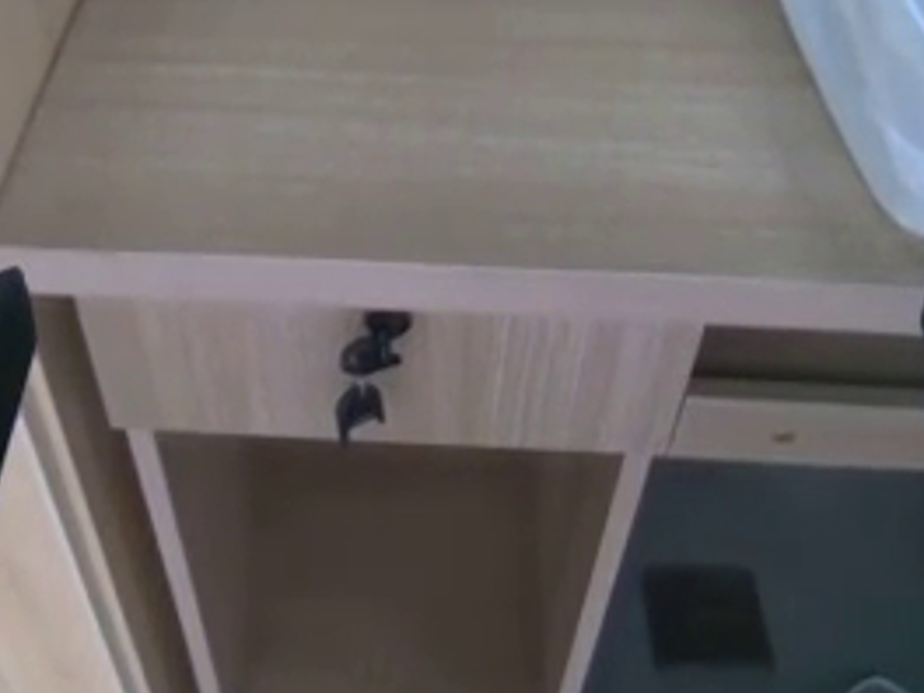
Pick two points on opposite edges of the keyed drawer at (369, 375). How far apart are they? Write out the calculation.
Actual size ≈ 26.7 cm
Edge pixels: (96, 362), (684, 390)
Size in the image = √((684 − 96)² + (390 − 362)²) = 589 px
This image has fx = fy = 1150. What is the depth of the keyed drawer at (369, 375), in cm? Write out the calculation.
Depth = focal length × actual size / size in the image = 1150 × 26.7 / 589 = 52.1 cm
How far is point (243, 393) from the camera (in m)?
0.529
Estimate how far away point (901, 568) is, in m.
1.063
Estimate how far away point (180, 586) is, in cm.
69.7
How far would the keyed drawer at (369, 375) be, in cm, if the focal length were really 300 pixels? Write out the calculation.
Depth = focal length × actual size / size in the image = 300 × 26.7 / 589 = 13.6 cm
